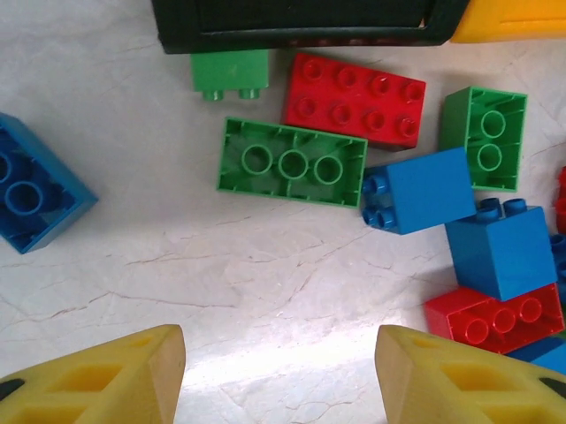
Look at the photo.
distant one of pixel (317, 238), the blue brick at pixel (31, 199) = pixel (317, 238)
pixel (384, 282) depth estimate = 19 cm
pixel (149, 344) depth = 8 cm
